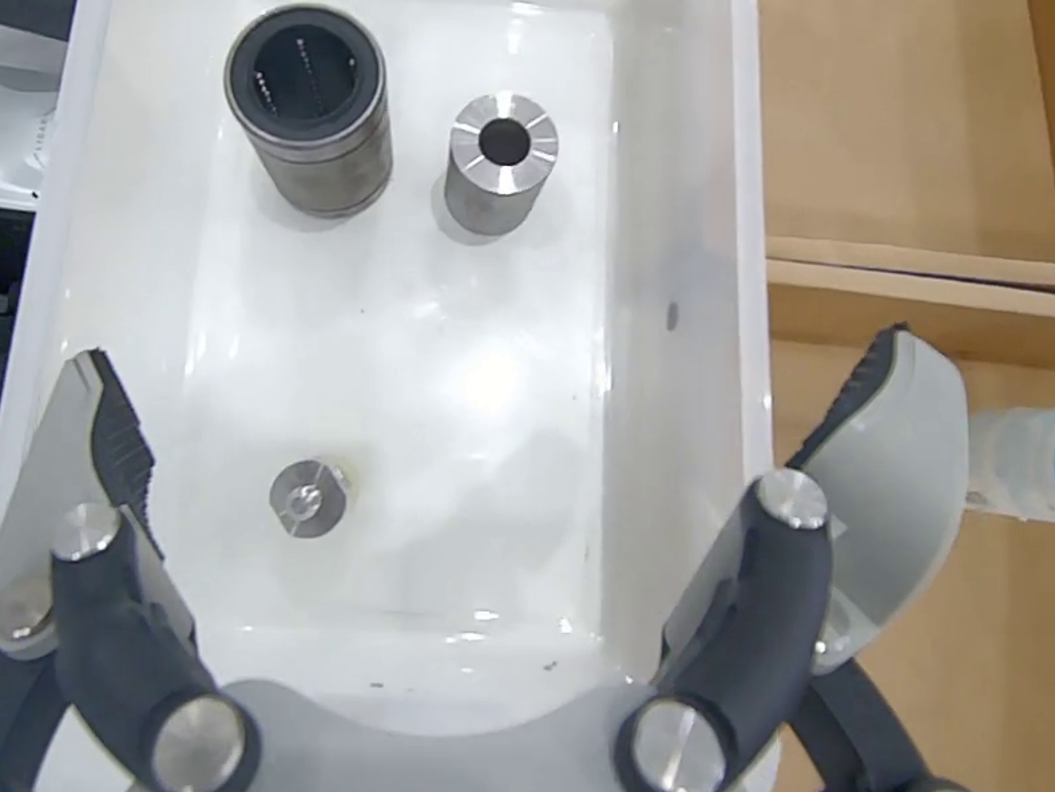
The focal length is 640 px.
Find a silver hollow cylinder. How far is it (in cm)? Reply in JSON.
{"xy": [308, 83], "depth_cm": 23.5}
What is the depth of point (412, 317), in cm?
26.4
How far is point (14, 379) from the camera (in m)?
0.152
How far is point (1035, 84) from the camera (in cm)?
29.9
